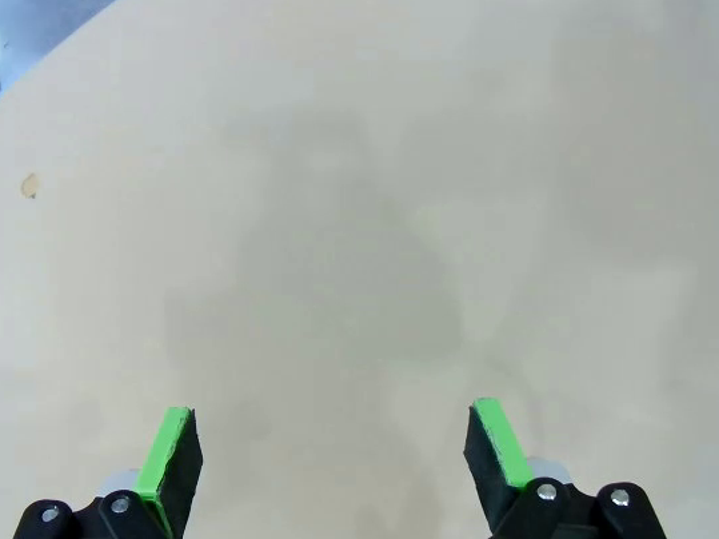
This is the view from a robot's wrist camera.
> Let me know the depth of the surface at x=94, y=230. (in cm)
Around 27.0 cm
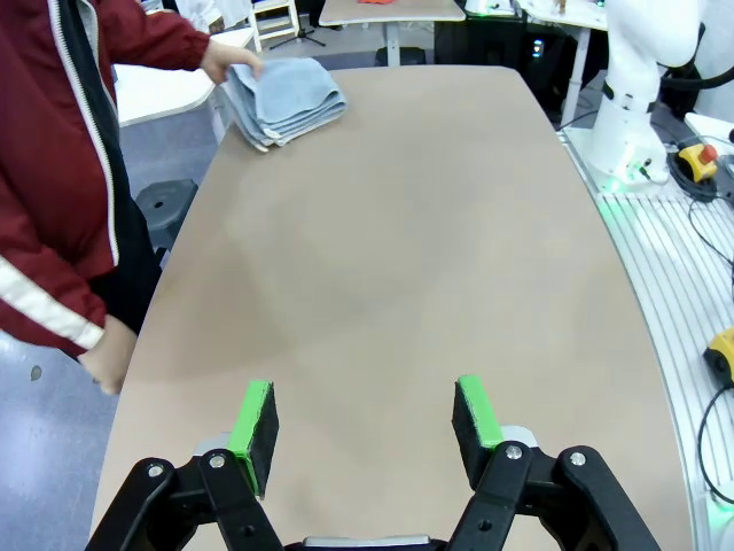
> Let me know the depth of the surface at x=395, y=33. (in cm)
Around 154.8 cm
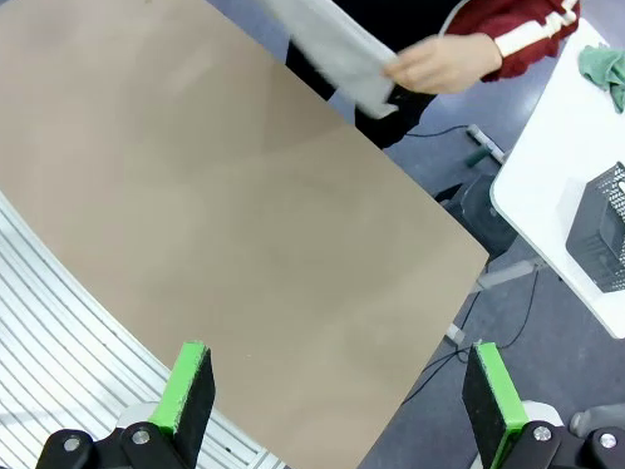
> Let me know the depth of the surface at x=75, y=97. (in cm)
Around 76.3 cm
